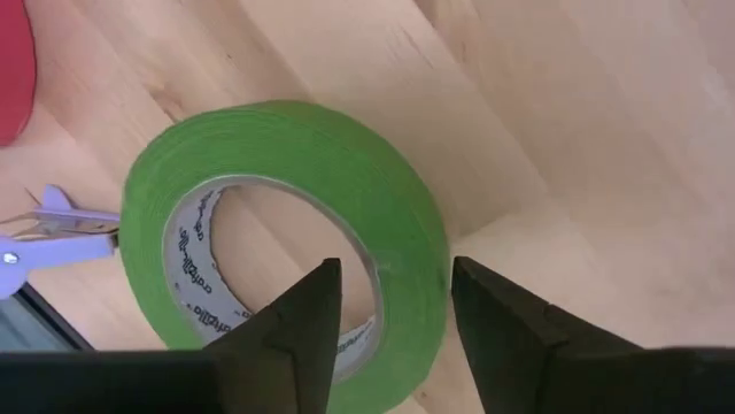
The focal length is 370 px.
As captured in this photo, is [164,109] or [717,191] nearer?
[717,191]

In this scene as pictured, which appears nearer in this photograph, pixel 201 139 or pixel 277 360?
pixel 277 360

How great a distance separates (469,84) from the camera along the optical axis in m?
0.109

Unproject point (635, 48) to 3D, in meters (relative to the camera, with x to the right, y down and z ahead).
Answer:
(0.070, -0.041, 0.095)

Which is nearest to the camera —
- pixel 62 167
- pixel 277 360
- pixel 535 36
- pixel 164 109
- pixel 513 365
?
pixel 277 360

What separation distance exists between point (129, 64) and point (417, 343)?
5.63 inches

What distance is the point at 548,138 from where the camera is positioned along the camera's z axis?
0.356ft

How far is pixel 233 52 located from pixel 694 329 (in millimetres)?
175

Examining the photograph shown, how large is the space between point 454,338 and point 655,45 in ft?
0.367

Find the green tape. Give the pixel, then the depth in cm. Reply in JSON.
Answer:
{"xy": [287, 230], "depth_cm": 14.6}

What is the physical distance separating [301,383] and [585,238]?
98 millimetres

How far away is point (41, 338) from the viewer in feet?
0.716

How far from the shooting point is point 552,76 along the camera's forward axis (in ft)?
0.336

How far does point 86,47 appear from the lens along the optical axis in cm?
14.0

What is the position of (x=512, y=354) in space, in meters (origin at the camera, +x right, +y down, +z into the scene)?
(0.029, 0.028, 0.072)

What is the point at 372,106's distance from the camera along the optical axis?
0.391ft

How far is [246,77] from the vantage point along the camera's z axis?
128 mm

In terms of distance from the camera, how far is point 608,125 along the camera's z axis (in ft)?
0.339
